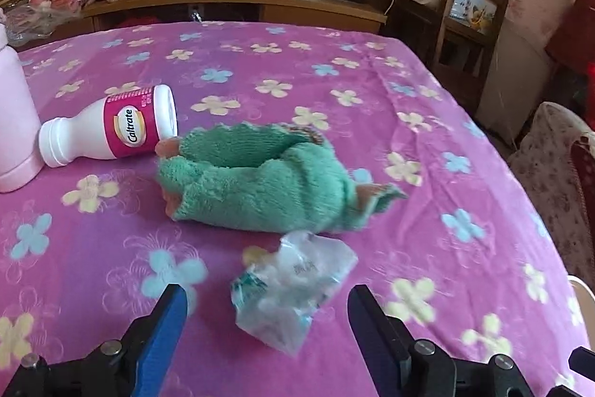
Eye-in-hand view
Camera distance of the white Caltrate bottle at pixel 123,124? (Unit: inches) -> In camera coordinates, the white Caltrate bottle at pixel 123,124 has a depth of 6.9 in.
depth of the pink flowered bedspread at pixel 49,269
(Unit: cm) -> The distance from the camera to the pink flowered bedspread at pixel 49,269 is 14.3 cm.
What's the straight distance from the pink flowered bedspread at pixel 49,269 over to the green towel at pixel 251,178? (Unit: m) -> distance from the pink flowered bedspread at pixel 49,269 to the green towel at pixel 251,178 is roughly 0.137 m
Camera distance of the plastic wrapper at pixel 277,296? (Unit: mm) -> Measured from the camera, the plastic wrapper at pixel 277,296 is 125 mm away.
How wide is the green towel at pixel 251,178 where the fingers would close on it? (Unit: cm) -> The width of the green towel at pixel 251,178 is 6.0 cm.
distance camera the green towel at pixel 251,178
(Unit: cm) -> In this image, the depth of the green towel at pixel 251,178 is roughly 15.1 cm.
